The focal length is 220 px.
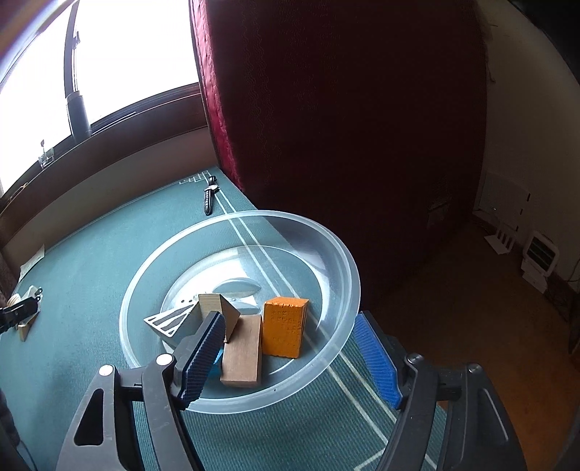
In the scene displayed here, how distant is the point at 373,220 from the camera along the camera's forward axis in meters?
0.672

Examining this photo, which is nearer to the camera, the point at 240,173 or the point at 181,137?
the point at 240,173

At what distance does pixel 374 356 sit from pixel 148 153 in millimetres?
703

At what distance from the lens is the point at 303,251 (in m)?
0.252

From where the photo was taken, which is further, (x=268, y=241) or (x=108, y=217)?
(x=108, y=217)

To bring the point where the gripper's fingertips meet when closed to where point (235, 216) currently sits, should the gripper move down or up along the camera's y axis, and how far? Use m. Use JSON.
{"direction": "up", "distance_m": 0.085}

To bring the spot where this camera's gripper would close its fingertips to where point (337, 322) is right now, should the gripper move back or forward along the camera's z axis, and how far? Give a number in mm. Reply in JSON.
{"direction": "forward", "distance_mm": 40}

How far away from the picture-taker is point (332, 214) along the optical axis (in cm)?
57.7

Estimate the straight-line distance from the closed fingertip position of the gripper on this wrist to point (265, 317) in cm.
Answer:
4.4

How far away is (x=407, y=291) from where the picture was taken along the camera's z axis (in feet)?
3.262

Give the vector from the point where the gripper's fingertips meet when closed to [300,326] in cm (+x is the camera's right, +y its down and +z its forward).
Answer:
(0.6, 1.8, 3.2)

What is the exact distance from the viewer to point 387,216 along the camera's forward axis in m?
0.702

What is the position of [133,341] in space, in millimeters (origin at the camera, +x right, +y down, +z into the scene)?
(-138, 75, 147)

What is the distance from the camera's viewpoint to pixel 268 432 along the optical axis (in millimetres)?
117

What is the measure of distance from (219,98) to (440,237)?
1.269m

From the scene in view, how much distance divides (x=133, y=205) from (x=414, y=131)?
0.882m

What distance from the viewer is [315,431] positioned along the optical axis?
11.5 cm

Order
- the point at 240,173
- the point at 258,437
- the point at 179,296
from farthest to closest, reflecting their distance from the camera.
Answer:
the point at 240,173 → the point at 179,296 → the point at 258,437

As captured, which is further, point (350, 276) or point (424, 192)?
point (424, 192)

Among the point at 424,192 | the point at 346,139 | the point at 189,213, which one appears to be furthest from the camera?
the point at 424,192

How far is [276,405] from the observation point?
0.437 ft

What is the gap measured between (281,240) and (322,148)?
30.8cm

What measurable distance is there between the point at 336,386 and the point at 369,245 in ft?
2.093

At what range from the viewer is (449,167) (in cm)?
81.1

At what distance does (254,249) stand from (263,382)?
0.161m

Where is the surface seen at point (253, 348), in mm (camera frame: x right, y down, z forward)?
(-28, 69, 153)

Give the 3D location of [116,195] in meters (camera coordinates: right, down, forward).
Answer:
(-0.527, -0.178, 0.504)
